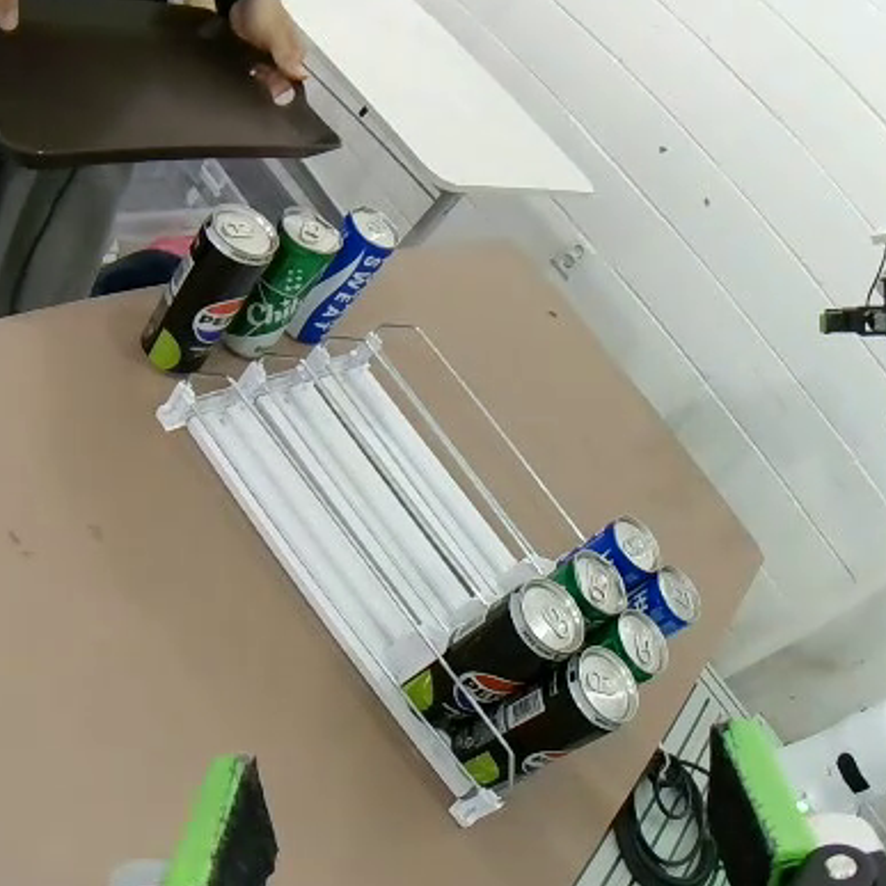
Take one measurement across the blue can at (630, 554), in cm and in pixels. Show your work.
Actual size ≈ 4.8 cm
Edge pixels: (605, 529), (649, 573)
Apparent size = sqrt((649 - 605)^2 + (573 - 529)^2) = 62 px
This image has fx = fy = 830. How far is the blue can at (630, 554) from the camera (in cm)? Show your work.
Distance from the camera = focal length * actual size / apparent size = 830 * 4.8 / 62 = 64.3 cm
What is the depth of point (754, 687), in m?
2.267
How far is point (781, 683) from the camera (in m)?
2.227
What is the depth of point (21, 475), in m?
0.479
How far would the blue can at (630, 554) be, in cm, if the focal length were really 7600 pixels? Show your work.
Distance from the camera = focal length * actual size / apparent size = 7600 * 4.8 / 62 = 588.4 cm
